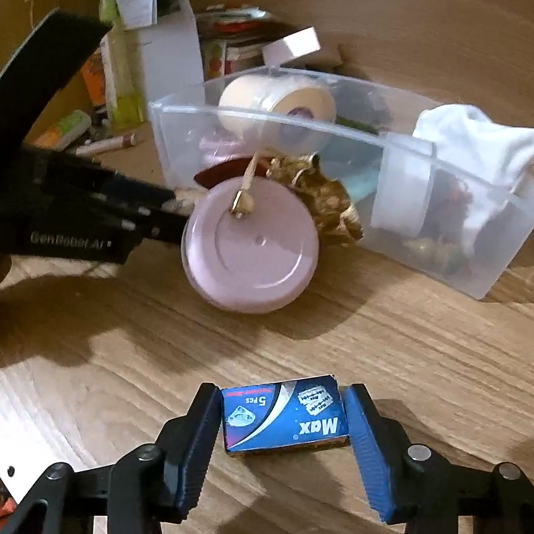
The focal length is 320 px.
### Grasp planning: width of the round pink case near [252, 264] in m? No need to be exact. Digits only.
0.06

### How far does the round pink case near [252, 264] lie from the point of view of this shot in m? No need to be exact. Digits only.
0.13

